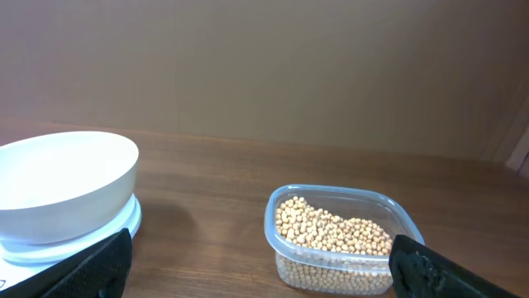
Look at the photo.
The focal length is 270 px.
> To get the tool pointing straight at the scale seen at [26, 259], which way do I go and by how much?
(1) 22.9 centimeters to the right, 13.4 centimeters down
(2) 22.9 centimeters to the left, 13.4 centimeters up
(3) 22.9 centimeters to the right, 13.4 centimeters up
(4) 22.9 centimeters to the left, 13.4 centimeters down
(4)
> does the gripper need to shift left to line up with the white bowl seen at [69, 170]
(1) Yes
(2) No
(1)
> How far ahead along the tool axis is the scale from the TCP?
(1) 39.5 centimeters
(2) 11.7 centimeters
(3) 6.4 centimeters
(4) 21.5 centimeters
(2)
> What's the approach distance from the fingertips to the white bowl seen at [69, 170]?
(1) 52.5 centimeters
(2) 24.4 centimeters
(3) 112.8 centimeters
(2)
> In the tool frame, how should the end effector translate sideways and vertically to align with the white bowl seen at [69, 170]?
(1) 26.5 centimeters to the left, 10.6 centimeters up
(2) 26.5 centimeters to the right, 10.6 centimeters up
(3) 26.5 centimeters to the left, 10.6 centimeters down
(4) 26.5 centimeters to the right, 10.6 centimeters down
(3)
